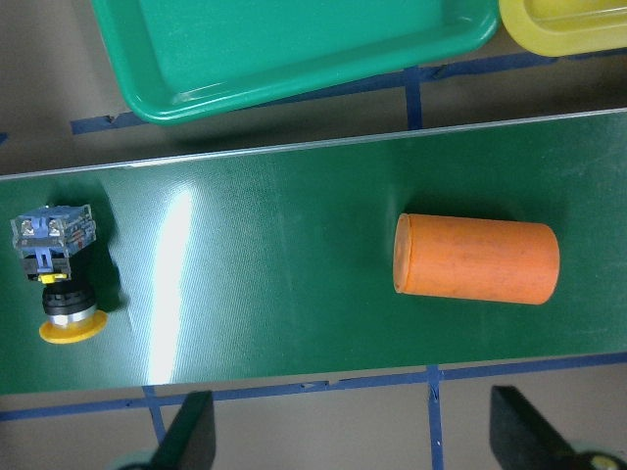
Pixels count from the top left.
Laterally, the green tray at [192, 59] lies away from the gripper tips by 0.10 m to the left.
The remaining forward travel before the fingers are even with the green tray at [192, 59] is 0.17 m.
